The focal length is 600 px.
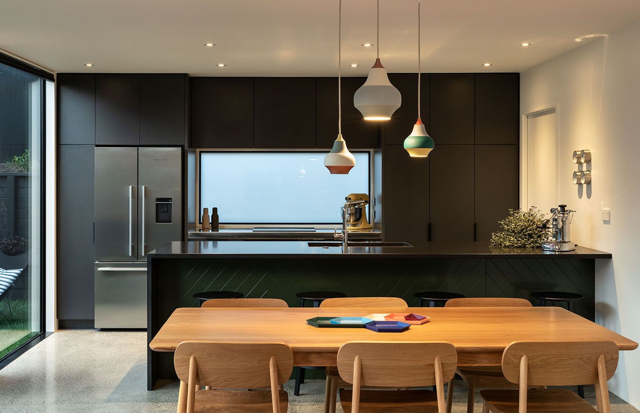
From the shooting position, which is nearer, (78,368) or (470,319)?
(470,319)

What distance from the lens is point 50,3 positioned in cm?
362

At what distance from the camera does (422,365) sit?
93.9 inches

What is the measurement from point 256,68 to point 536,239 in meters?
2.96

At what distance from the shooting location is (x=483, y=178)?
5965mm

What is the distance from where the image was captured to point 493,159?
5961 mm

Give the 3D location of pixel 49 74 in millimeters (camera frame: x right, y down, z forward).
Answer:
(-2606, -1268, 5770)

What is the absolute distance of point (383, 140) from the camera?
5.96 meters

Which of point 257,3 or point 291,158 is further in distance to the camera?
point 291,158

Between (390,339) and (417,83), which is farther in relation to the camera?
(417,83)

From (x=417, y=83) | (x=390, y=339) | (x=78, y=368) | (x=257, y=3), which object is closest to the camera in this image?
(x=390, y=339)

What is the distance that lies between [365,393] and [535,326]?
86cm

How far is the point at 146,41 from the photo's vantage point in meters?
4.60

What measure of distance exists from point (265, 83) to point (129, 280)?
2394mm

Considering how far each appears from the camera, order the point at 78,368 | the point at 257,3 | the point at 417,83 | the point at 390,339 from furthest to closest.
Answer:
the point at 417,83
the point at 78,368
the point at 257,3
the point at 390,339

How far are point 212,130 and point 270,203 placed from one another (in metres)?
1.13

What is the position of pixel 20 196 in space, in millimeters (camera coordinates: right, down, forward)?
(-2659, -88, 5332)

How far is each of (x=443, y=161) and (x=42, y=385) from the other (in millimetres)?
4004

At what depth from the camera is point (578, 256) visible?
13.6 ft

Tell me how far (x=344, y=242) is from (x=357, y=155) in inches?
88.0

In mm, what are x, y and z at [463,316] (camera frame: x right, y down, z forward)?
(729, 556, 3043)

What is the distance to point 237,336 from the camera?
2.61 m

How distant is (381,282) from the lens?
4.31 metres
